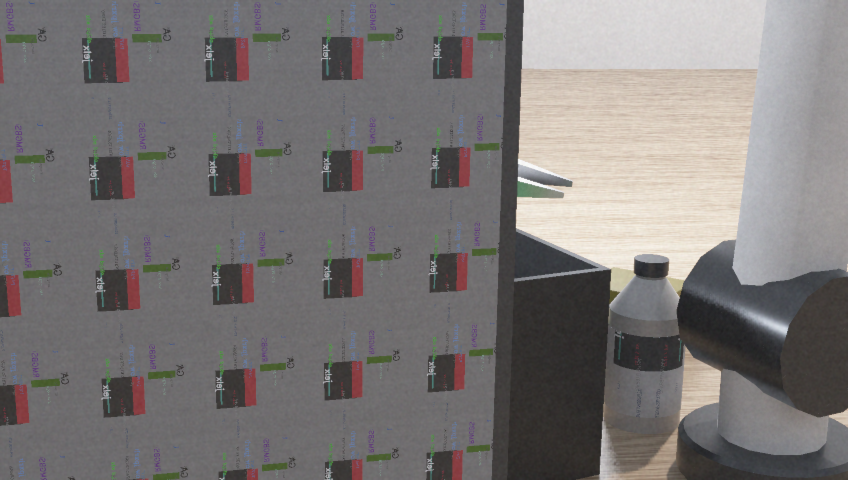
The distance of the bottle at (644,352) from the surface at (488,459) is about 38.9 centimeters.
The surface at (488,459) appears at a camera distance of 62.6 centimeters.
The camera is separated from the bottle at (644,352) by 98.3 centimeters.
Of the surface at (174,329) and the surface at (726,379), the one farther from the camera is the surface at (726,379).
